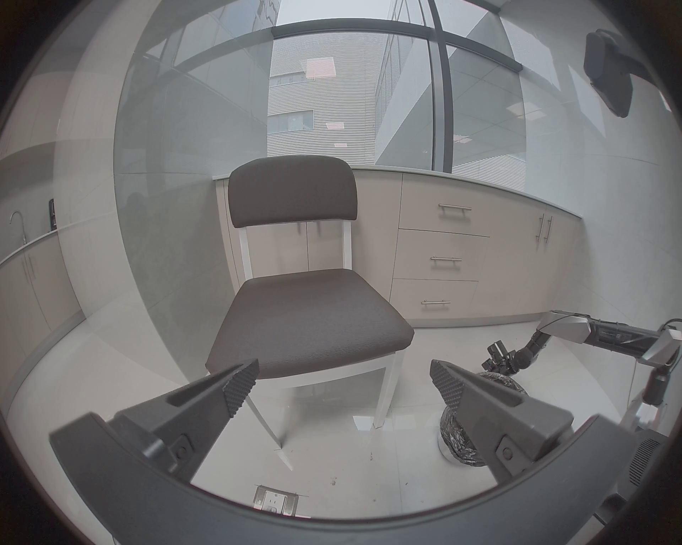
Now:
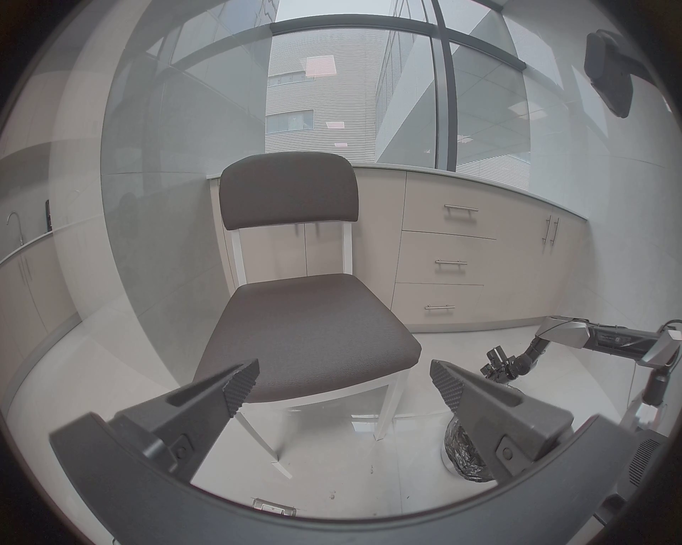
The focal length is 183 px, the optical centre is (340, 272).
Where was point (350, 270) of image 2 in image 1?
[349, 266]
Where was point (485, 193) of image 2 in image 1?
[479, 192]
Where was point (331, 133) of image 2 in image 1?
[331, 135]
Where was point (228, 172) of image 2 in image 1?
[236, 174]
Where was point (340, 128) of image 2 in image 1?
[340, 129]
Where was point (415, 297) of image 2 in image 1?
[412, 292]
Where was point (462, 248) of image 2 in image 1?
[457, 246]
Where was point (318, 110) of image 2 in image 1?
[318, 112]
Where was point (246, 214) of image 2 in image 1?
[253, 213]
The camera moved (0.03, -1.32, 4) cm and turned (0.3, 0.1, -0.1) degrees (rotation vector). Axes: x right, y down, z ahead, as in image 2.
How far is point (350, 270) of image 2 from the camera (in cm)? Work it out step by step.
In image 1: (349, 266)
Lens distortion: small
With the camera's turn undone = (349, 266) rotated by (-0.3, -0.1, 0.1) degrees = (349, 267)
Shift in y = 267 − 270 = -3 px, too small to triangulate
Depth ≈ 59.9 cm
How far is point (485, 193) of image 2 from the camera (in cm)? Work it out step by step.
In image 1: (479, 192)
Lens distortion: too large to triangulate
Depth ≈ 57.9 cm
